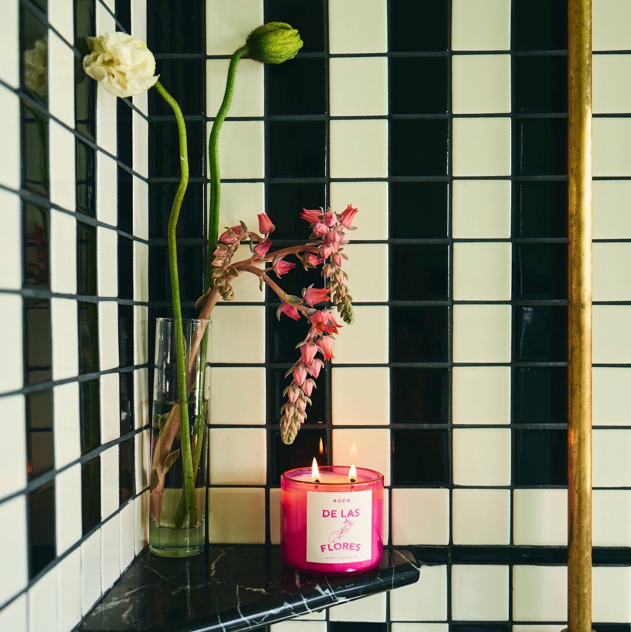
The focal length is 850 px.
(1) How far off is the white label on jar at (339, 526) from whoever took this picture? In cm, please. Round it. Digits only.
Solution: 70
(2) Now find how far the glass cylinder vase at (170, 443) is from the pink candle jar at (331, 519). In cm, please. Round it. Digits only.
Solution: 15
(3) The green curved stem at (177, 315) is how far from the camera? In cm, please. Round it. Digits only.
Solution: 72
